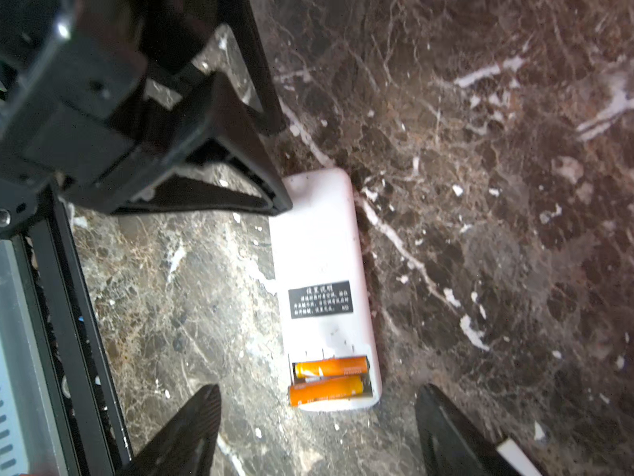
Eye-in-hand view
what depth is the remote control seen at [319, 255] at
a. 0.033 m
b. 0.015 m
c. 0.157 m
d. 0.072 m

c

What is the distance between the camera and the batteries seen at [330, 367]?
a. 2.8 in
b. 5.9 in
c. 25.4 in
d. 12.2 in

b

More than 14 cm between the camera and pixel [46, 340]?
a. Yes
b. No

a

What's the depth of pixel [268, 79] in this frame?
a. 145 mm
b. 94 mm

a

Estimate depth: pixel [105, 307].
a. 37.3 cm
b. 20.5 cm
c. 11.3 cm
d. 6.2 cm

b

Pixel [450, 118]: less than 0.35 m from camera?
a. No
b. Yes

b

